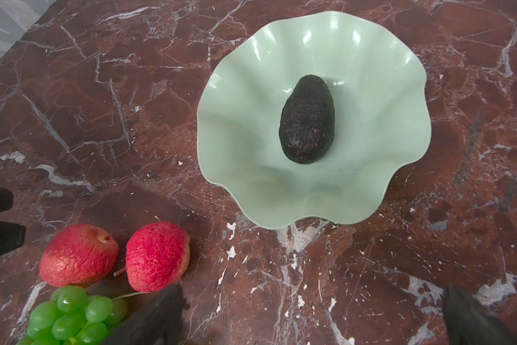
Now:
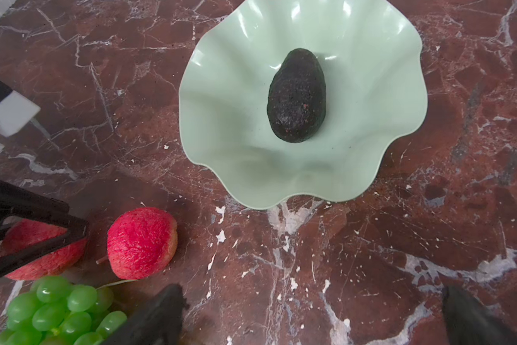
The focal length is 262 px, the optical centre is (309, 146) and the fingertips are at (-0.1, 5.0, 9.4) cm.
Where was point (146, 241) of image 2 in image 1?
[163, 255]
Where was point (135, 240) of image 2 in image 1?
[152, 254]
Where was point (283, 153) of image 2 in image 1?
[293, 173]
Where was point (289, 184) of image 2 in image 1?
[299, 205]
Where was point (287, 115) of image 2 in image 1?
[299, 139]
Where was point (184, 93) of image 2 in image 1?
[202, 114]
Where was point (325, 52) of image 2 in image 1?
[334, 78]
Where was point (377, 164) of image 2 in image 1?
[384, 189]
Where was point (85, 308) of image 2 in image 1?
[101, 318]
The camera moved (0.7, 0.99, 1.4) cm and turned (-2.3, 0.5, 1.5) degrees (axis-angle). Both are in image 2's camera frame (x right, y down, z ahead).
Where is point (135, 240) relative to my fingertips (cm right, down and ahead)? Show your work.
Same point in image 1: (152, 254)
Lens distortion: small
Without the rotation = (152, 254) rotated by (2.3, -0.5, -1.5) degrees = (154, 246)
Disparity in x = 154 - 135 = 19 px
Pixels from centre = 154 - 309 = -155 px
Depth = (focal length * move right - pixels from centre * move ahead) / disparity = (262 * 0.7 - (-155) * 1.4) / 19 = (183.4 - (-217)) / 19 = 400.4 / 19 = 21.1 cm
Right of the camera ≈ -14.0 cm
Down from the camera ≈ 7.1 cm
Offset = (right, down, depth) - fingertips = (-14.0, 7.1, 21.1) - (-0.1, 5.0, 9.4) = (-13.9, 2.1, 11.7) cm
Between the fingers? no
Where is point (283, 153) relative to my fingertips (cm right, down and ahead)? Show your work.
Same point in image 1: (293, 173)
Lens distortion: small, but non-square pixels can throw off triangulation
Estimated depth ≈ 27.1 cm
Right of the camera = (x - centre x) * depth / focal length = (283 - 309) * 27.1 / 262 = -2.7 cm
Down from the camera = (y - centre y) * depth / focal length = (153 - 146) * 27.1 / 262 = 0.7 cm
Offset = (right, down, depth) - fingertips = (-2.7, 0.7, 27.1) - (-0.1, 5.0, 9.4) = (-2.6, -4.3, 17.7) cm
Between the fingers? no
